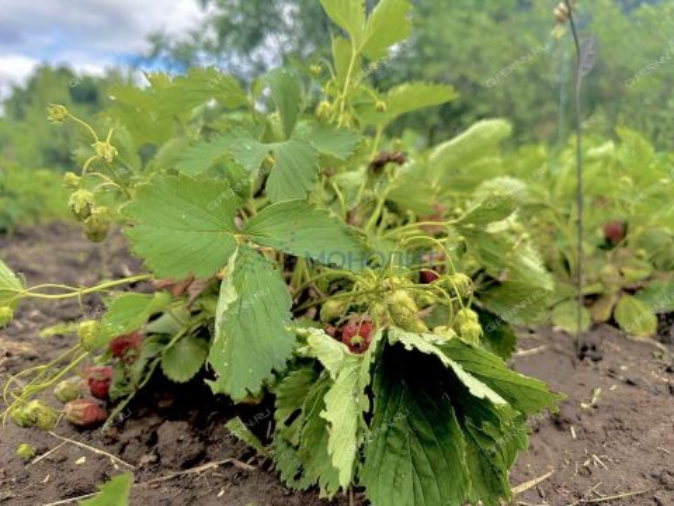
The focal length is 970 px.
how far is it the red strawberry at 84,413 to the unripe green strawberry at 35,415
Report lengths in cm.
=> roughly 4.8 centimetres
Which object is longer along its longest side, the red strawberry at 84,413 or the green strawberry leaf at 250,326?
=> the green strawberry leaf
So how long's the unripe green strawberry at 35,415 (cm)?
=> roughly 2.6 centimetres
